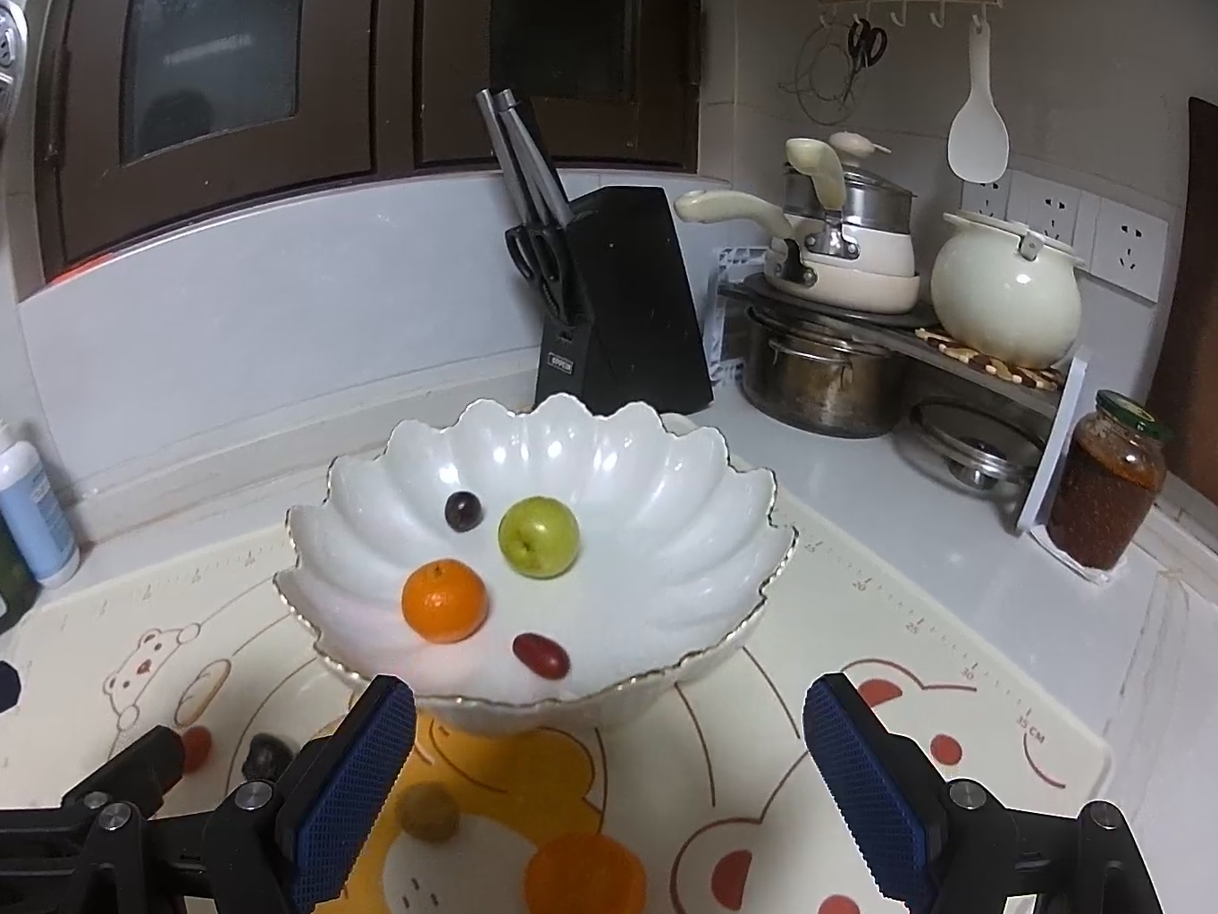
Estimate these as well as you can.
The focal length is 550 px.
What gripper opening do I need for the green apple located at 537,537, in cm? Just the number.
4.9
What is the true 3D distance from the rack located at 980,371 to the white scalloped bowl located at 673,484, in cm? Just the number.
28.4
Distance of the red date located at 540,655 relative to the green apple located at 537,537, in cm? Just the number.
7.4
Which one is less deep in the scene, the white scalloped bowl located at 673,484 or the red date located at 540,655?
red date
Which of the rack located at 980,371 or the green apple located at 537,537 is the shorter distance from the camera?
green apple
